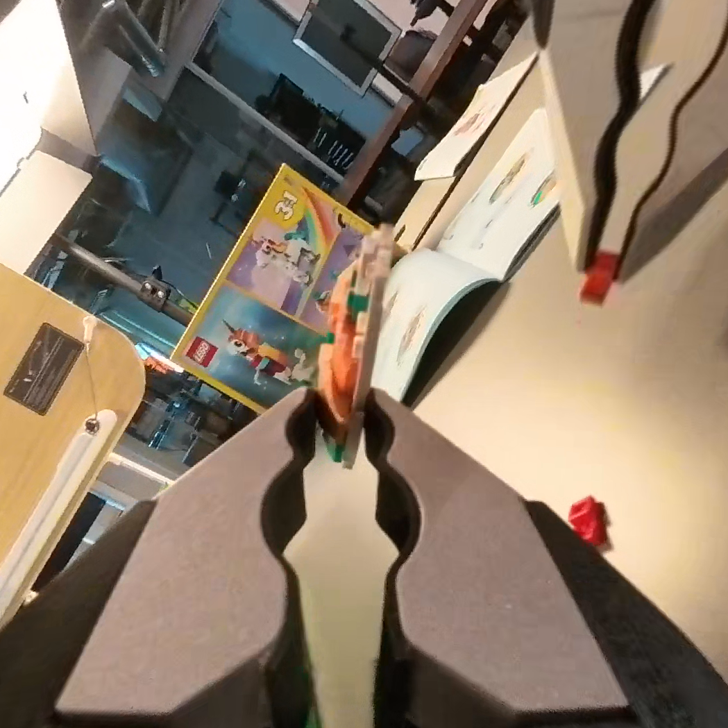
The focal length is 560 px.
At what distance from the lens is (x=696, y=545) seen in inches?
5.26

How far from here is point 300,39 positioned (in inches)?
86.09

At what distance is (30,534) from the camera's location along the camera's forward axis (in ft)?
1.384

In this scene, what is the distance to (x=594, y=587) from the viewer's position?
0.250ft

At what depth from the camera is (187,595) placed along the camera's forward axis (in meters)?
0.072

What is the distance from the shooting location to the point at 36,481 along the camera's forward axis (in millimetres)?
447

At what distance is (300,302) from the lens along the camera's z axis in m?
0.501
